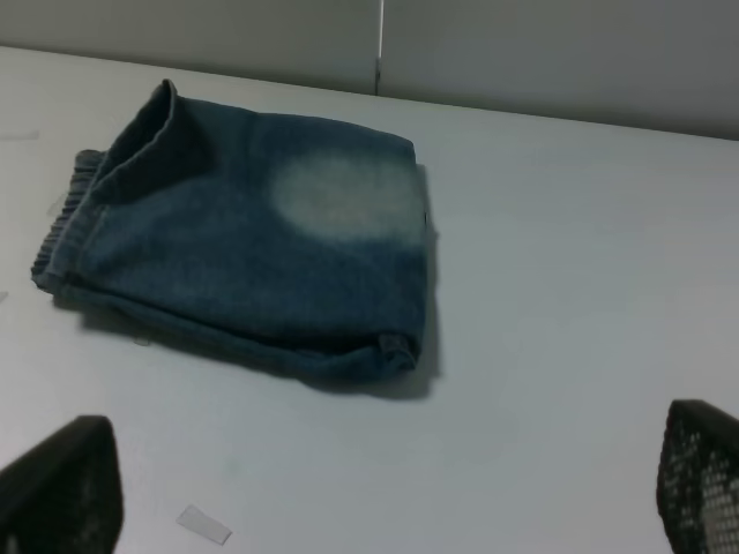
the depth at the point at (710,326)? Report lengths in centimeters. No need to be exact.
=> Around 50 centimeters.
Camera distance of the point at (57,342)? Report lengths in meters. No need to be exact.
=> Around 0.46 meters.
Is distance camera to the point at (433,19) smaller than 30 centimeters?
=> No.
